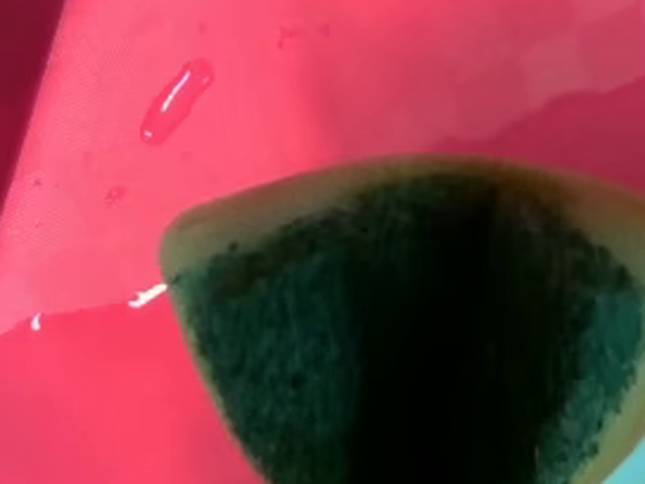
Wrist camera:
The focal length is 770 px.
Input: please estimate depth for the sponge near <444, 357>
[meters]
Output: 0.072
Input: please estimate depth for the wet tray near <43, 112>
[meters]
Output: 0.125
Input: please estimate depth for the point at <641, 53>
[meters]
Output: 0.134
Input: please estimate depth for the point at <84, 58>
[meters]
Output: 0.123
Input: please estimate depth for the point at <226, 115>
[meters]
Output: 0.128
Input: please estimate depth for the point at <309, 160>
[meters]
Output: 0.132
